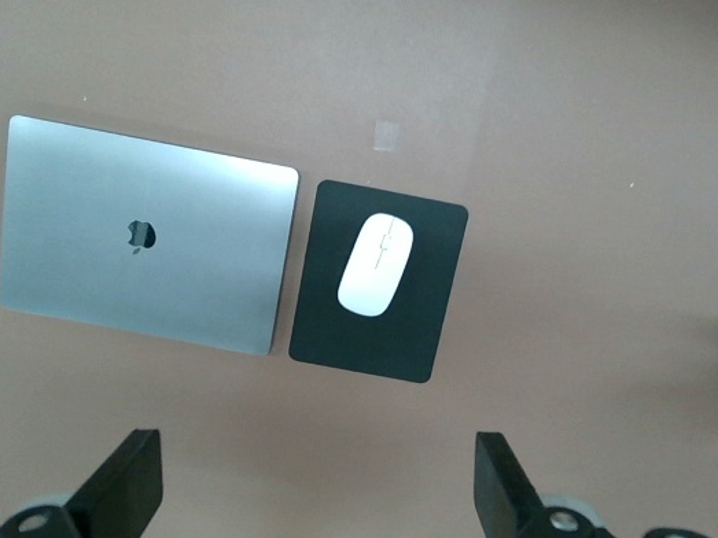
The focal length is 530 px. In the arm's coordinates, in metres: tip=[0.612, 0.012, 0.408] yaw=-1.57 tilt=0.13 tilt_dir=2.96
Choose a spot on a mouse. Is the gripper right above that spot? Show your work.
Mouse: at (376, 265)
Spot straight below the gripper: (352, 216)
Offset right in the image: about 0.025 m
Offset up in the image: about -0.048 m
Image right, in the arm's axes = (cos(yaw), sin(yaw)) = (cos(-1.57), sin(-1.57)) = (0.001, -1.000)
Image up, in the arm's axes = (-sin(yaw), cos(yaw)) = (1.000, 0.001)
Move = offset right * image right + offset up * image up = 0.025 * (0.001, -1.000) + (-0.048) * (1.000, 0.001) = (-0.048, -0.025) m
Goal = tip + move = (0.612, 0.012) + (-0.048, -0.025) = (0.564, -0.013) m
Length of the move = sqrt((-0.048)^2 + (-0.025)^2) = 0.054 m
Lined up (within 0.02 m)? 0.054 >= 0.02, so no
